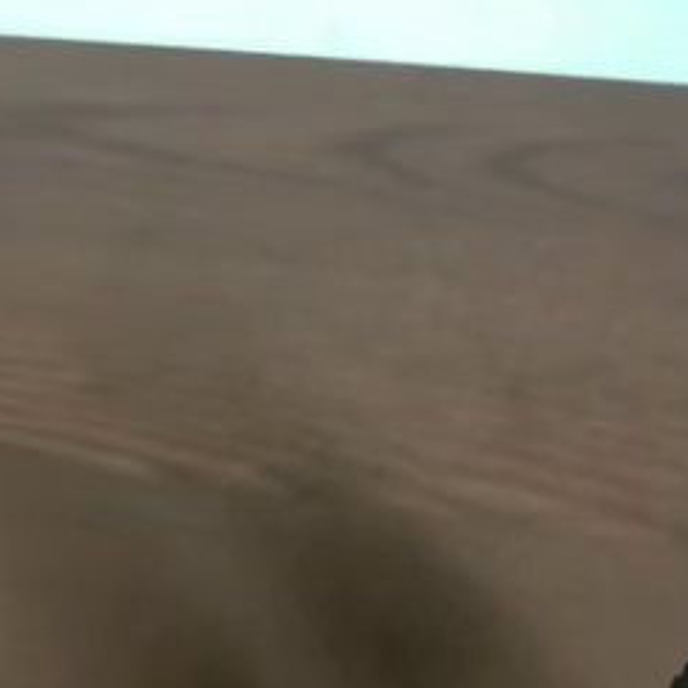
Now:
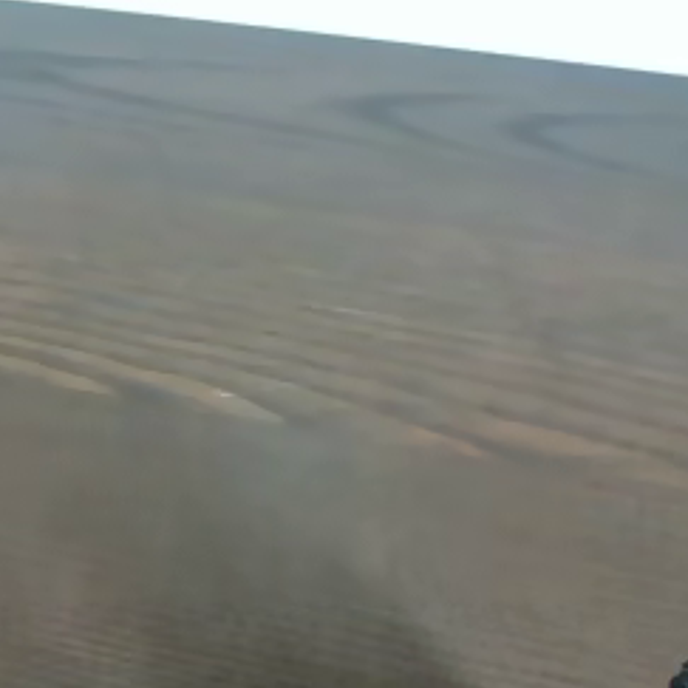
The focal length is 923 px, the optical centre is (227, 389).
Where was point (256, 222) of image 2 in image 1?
[262, 286]
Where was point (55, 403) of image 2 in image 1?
[103, 485]
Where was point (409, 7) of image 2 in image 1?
[398, 31]
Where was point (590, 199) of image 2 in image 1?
[561, 239]
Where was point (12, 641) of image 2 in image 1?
out of view
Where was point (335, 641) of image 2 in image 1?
out of view
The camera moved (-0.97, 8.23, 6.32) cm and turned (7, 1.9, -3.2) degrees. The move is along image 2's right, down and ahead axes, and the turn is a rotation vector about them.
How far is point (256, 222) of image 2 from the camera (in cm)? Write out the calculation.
Same point in image 1: (262, 286)
Lens distortion: small
Corrected for the turn = (262, 286) rotated by (-7, -1.9, 3.2) degrees = (234, 400)
Disparity in y = 400 - 222 = 178 px
Pixels from centre = 400 - 389 = 11 px
Depth = (focal length × move down - pixels from centre × move ahead) / disparity = (923 × 8.23 - 11 × 6.32) / 178 = (7596.29 - 69.52) / 178 = 7526.77 / 178 = 42.3 cm
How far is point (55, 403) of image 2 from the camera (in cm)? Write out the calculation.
Same point in image 1: (103, 485)
Lens distortion: small
Corrected for the turn = (103, 485) rotated by (-7, -1.9, 3.2) degrees = (60, 594)
Disparity in y = 594 - 403 = 191 px
Pixels from centre = 594 - 389 = 205 px
Depth = (focal length × move down - pixels from centre × move ahead) / disparity = (923 × 8.23 - 205 × 6.32) / 191 = (7596.29 - 1295.6) / 191 = 6300.69 / 191 = 33.0 cm
